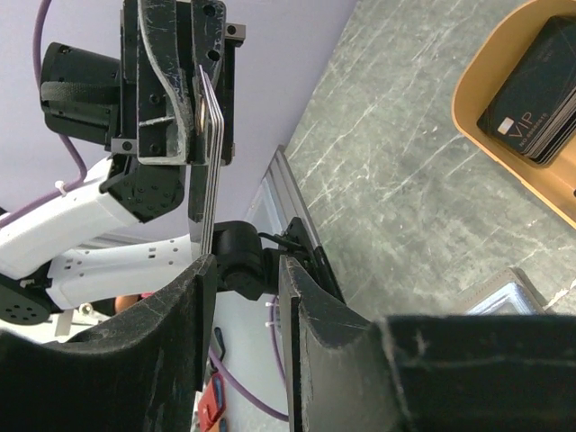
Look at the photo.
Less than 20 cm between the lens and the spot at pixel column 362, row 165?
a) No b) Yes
a
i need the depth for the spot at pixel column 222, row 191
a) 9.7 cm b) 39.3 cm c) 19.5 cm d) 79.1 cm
d
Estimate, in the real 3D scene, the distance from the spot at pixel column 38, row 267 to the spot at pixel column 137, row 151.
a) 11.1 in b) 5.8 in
a
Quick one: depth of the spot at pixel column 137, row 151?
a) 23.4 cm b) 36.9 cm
a
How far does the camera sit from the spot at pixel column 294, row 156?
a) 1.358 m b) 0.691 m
b
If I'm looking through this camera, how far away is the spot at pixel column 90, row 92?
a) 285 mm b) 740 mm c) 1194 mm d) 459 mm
a
